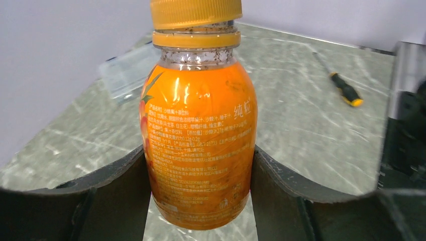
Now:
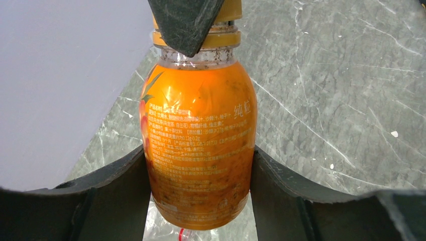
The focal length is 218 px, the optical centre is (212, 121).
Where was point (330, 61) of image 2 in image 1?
[273, 121]
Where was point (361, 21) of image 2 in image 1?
[296, 92]
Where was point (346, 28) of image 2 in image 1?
[286, 96]
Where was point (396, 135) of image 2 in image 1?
hidden
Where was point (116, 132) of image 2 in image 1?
[31, 171]
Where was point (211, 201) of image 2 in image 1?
moved
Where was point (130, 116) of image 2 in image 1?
[56, 152]
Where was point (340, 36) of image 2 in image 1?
[281, 101]
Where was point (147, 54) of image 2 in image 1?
[91, 86]
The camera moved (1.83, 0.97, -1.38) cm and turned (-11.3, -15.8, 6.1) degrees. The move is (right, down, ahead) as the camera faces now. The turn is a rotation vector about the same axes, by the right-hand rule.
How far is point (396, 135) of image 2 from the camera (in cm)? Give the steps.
Match in image 1: hidden, so can't triangulate
Estimated depth ~ 33.7 cm
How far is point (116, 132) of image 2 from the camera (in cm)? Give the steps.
Match in image 1: (31, 171)
Lens distortion: small
With the camera's turn undone = (31, 171) rotated by (11.3, 15.8, -6.1) degrees = (122, 135)
Disparity in x = 122 - 116 = 6 px, too small to triangulate
Estimated depth ~ 58.5 cm
